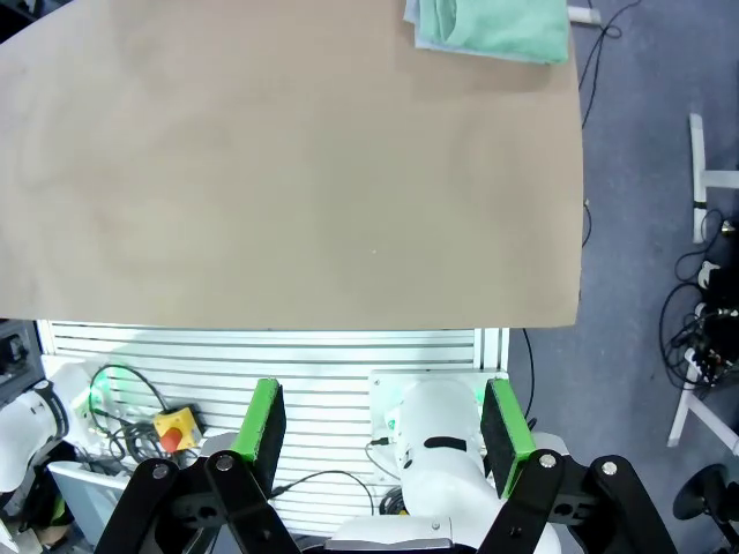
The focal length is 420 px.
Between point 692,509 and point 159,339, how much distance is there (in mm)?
2456

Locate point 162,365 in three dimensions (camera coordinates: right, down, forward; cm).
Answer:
(-42.4, 16.2, 76.8)

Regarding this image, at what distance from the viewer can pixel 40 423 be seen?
62.0 centimetres

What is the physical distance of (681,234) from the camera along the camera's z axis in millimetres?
1275

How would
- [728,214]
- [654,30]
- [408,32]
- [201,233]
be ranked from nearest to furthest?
[408,32]
[201,233]
[654,30]
[728,214]

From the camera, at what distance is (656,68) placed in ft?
3.781

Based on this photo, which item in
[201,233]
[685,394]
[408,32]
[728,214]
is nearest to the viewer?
[408,32]

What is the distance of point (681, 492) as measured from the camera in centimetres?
149.1

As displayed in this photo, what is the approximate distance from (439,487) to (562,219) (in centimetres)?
36.7

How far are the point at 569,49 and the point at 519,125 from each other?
13.6 cm

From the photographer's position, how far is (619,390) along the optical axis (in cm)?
143.5

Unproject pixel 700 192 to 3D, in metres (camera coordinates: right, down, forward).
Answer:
(1.238, -0.352, 1.198)

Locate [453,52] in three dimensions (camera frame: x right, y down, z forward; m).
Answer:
(0.103, -0.293, 0.464)

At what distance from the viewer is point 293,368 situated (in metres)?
0.733

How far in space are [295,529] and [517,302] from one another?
0.711 m

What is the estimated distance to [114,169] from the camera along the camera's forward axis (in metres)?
0.545

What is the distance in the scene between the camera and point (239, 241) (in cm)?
54.7

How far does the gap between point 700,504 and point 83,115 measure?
9.085 feet

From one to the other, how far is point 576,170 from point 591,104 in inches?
40.51

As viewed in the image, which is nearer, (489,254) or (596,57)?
(489,254)

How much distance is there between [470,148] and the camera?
19.27 inches

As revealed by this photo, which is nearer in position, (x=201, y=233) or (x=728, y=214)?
(x=201, y=233)

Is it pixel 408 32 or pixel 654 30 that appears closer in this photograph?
pixel 408 32
